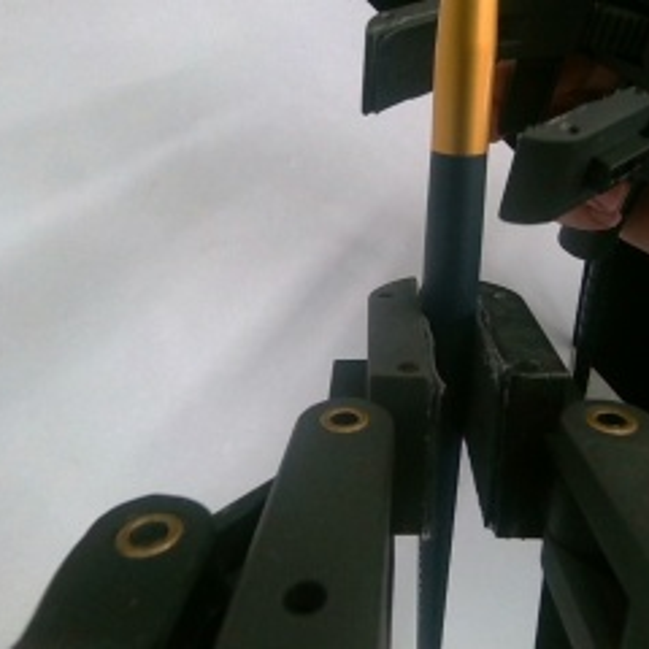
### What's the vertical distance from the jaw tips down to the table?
10.9 cm

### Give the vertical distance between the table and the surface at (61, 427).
0.0 cm

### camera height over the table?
17.4 cm

